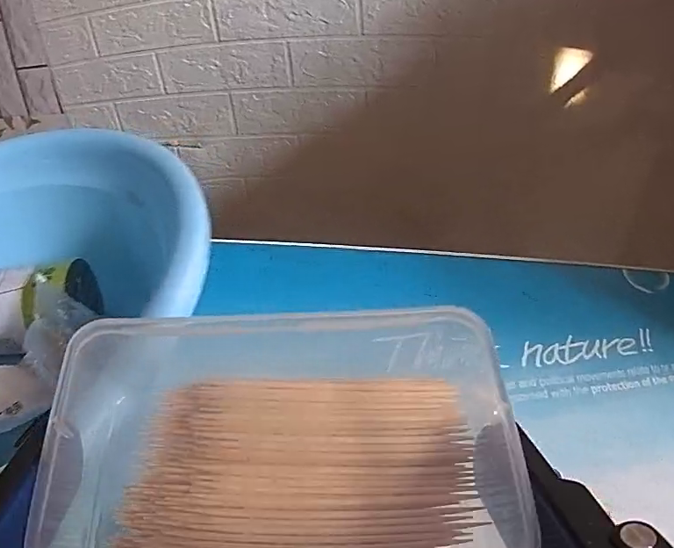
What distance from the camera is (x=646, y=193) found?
0.75m

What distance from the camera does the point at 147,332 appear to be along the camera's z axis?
0.11 metres

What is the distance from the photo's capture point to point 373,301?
29.0 cm

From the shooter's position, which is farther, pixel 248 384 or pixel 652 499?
pixel 652 499

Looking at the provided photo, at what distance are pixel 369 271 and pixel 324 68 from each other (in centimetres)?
48.2

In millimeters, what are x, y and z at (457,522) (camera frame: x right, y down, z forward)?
(22, 44, 87)

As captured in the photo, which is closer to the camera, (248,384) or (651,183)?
(248,384)

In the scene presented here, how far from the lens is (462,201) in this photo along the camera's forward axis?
0.82m

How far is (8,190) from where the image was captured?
26.3 centimetres

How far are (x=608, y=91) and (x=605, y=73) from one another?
1.14 inches

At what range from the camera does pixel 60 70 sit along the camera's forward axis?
732 mm

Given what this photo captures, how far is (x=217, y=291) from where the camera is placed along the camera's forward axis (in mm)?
301

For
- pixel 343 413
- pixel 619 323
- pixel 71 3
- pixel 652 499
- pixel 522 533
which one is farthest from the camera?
pixel 71 3

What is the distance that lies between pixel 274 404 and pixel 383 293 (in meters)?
0.19

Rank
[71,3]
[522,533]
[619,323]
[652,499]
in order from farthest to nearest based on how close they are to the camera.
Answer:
[71,3] → [619,323] → [652,499] → [522,533]

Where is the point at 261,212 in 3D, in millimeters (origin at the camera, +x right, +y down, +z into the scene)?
(-125, -102, 887)

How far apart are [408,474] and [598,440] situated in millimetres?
168

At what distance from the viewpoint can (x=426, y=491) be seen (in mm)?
92

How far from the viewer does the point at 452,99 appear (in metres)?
0.71

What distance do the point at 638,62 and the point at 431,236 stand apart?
434mm

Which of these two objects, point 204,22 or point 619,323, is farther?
point 204,22

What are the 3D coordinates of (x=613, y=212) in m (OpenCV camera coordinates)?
(0.452, -0.097, 0.785)

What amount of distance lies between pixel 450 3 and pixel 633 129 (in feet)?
1.07
